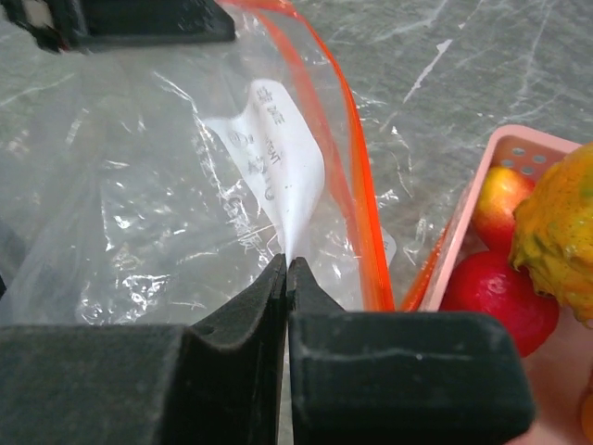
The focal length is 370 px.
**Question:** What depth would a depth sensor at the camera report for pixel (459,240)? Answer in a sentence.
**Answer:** The distance from the camera to pixel (459,240) comes out to 8.9 inches.

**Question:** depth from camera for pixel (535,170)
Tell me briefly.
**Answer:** Pixel (535,170) has a depth from the camera of 10.3 inches.

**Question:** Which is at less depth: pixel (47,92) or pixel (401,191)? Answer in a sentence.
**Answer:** Checking pixel (47,92) against pixel (401,191), the one with less depth is pixel (401,191).

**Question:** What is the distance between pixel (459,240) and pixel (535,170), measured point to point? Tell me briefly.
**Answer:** The distance from pixel (459,240) to pixel (535,170) is 3.7 inches.

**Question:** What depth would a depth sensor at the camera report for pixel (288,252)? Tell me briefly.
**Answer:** Along the camera's viewing axis, pixel (288,252) is 5.6 inches out.

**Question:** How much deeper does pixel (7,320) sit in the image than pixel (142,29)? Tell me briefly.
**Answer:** Relative to pixel (142,29), pixel (7,320) is further back by 4.9 inches.

